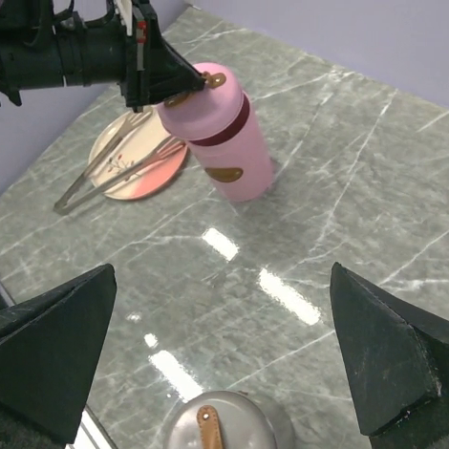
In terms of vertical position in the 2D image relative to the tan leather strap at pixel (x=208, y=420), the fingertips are further up.
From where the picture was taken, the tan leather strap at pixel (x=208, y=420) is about 34.3 cm away.
